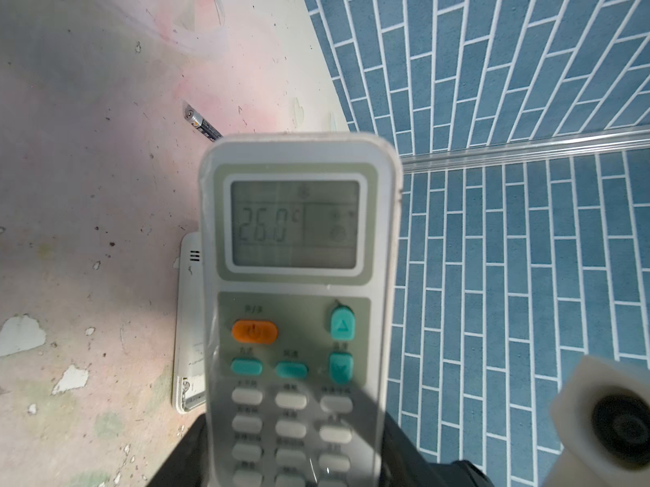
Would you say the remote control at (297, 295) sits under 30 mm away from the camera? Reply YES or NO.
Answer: NO
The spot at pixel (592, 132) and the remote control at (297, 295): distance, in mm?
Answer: 858
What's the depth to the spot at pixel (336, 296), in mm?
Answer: 67
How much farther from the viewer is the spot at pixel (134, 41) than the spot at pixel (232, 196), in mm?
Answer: 109
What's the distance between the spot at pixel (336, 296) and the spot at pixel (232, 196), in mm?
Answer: 34
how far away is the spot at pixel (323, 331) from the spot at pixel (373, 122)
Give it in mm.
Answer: 696
